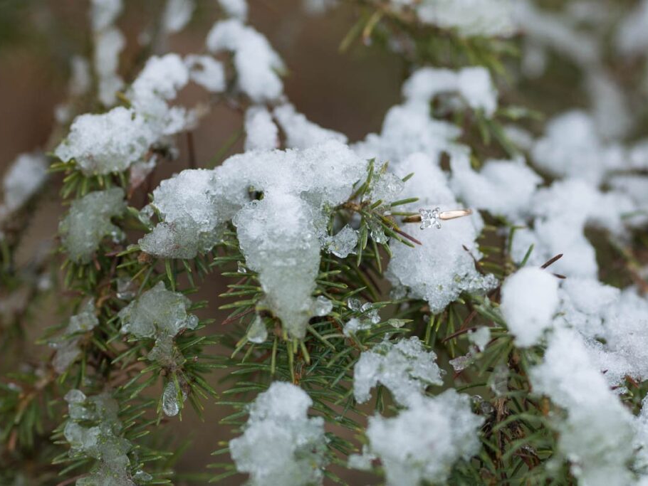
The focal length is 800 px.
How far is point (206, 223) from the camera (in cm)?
18.5
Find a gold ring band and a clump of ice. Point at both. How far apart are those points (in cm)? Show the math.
Gold ring band: pixel (440, 215), depth ≈ 19.0 cm
Clump of ice: pixel (264, 219), depth ≈ 17.7 cm
Offset in the image plane ≈ 4.0 cm
Depth offset = 19.0 − 17.7 = 1.3 cm
Total distance = √(offset in the image plane² + depth offset²) = √(4.0² + 1.3²) = 4.2 cm
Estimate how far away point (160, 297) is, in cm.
18.4
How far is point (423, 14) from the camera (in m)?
0.25
